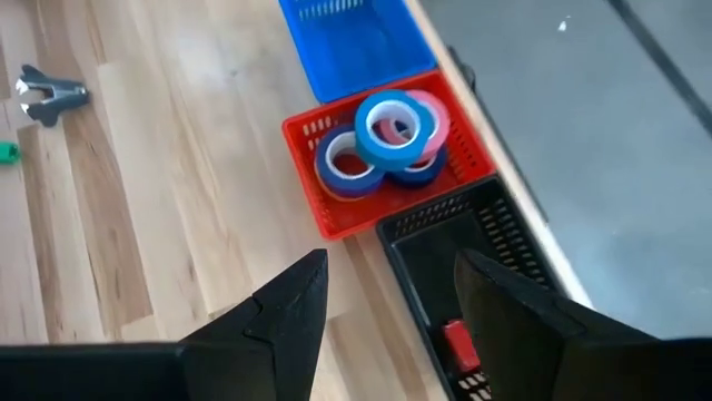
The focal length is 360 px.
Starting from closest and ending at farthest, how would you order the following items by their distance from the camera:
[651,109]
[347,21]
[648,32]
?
[347,21], [651,109], [648,32]

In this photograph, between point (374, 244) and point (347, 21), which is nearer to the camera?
point (374, 244)

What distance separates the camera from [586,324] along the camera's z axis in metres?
0.061

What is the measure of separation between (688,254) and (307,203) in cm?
146.0

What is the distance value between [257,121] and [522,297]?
0.347 metres

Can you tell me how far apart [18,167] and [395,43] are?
1.318ft

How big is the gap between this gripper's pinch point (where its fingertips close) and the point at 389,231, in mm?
192

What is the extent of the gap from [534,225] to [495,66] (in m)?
1.259

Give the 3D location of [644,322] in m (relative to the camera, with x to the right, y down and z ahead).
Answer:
(0.911, 0.394, 1.143)

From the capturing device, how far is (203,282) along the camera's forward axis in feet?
1.063

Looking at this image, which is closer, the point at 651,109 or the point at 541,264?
the point at 541,264

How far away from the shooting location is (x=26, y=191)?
0.346m

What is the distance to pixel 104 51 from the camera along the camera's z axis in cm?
39.4

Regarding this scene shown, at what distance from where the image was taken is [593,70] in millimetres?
1419

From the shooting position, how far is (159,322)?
1.028 feet

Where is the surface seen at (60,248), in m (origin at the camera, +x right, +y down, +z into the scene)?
(-0.282, 0.045, 0.330)

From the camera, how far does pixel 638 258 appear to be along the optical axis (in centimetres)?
119.8

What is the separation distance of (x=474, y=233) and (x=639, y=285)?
47.09 inches

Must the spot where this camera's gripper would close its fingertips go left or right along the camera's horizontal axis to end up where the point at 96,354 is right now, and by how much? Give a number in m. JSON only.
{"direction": "left", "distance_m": 0.036}

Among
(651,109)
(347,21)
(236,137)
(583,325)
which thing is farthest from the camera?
(651,109)

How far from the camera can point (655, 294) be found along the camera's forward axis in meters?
1.167

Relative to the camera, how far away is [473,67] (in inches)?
55.36

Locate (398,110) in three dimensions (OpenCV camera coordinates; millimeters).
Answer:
(30, -74, 297)

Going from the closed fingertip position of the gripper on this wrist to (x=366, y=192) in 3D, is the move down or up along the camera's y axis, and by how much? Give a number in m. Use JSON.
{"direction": "up", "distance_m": 0.026}

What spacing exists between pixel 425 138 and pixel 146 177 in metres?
0.274

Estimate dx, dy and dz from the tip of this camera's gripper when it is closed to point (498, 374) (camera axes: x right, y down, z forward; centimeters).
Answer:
(2.0, 2.1, -3.0)

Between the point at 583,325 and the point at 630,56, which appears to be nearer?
the point at 583,325
